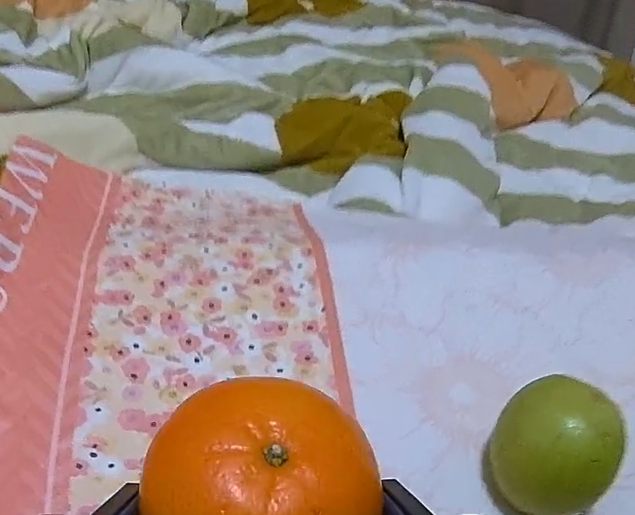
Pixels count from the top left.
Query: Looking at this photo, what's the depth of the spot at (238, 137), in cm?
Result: Somewhere near 69 centimetres.
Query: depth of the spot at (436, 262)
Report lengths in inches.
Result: The depth is 12 inches.
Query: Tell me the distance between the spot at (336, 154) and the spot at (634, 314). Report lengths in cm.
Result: Estimated: 44 centimetres.
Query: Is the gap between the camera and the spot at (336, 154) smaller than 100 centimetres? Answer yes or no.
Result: Yes
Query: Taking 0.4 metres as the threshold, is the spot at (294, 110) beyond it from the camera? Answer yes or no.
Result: Yes
